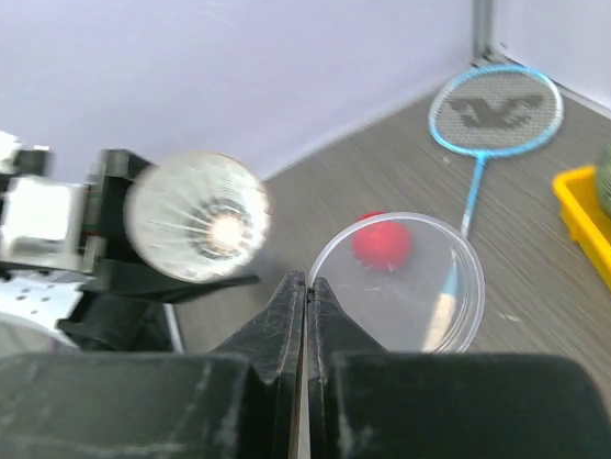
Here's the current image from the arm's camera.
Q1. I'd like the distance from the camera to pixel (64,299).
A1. 0.487 m, roughly.

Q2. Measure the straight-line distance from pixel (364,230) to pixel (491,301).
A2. approx 0.409 m

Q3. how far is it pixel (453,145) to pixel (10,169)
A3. Approximately 0.592 m.

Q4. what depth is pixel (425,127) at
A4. Maybe 0.728 m.

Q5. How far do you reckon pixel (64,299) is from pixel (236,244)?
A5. Approximately 0.361 m.

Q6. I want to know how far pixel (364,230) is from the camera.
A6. About 0.154 m from the camera.

